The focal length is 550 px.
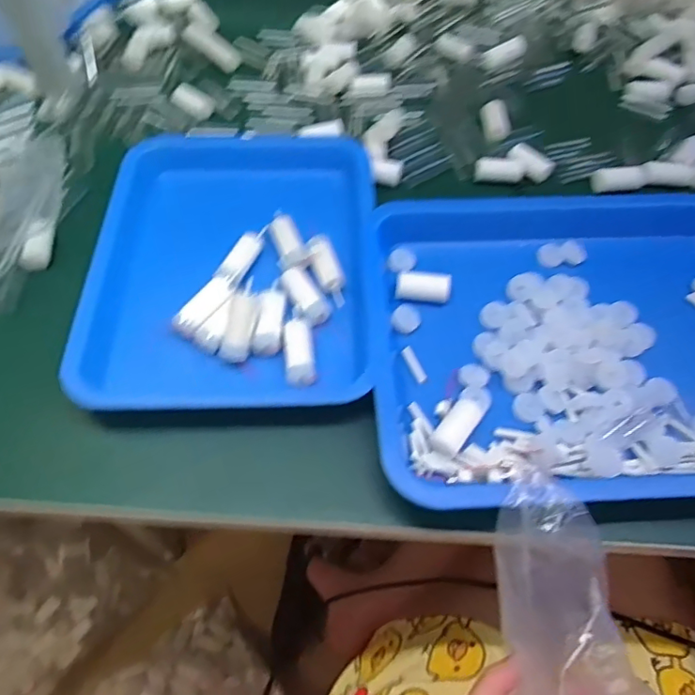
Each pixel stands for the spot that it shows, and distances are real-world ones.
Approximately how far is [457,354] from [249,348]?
0.157 meters

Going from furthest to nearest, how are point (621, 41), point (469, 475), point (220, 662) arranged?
point (220, 662) > point (621, 41) > point (469, 475)

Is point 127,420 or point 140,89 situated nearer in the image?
point 127,420

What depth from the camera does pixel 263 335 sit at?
409 mm

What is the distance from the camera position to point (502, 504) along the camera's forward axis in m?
0.331

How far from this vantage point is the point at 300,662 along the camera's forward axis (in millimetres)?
975

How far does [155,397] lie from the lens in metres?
0.391

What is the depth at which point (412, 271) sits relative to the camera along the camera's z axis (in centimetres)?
45.2

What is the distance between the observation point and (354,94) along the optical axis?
0.594 meters

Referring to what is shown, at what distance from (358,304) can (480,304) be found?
9.7 cm

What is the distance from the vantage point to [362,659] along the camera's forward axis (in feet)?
1.791

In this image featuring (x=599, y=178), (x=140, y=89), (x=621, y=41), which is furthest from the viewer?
(x=621, y=41)

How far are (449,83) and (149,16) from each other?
1.232 ft

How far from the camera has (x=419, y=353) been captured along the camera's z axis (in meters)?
0.418

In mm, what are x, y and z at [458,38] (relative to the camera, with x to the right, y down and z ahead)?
(128, -356, 636)

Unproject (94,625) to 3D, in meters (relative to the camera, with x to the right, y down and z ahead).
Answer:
(-0.435, 0.478, 0.950)

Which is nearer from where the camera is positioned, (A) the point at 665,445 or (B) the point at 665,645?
(A) the point at 665,445

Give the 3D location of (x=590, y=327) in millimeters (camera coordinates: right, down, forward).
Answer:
(184, -15, 420)

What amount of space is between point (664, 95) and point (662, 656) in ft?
1.810

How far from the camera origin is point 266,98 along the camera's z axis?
0.588 metres

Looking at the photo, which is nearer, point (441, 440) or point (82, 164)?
point (441, 440)

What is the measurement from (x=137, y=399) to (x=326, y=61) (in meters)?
0.440

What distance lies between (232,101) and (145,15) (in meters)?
0.205
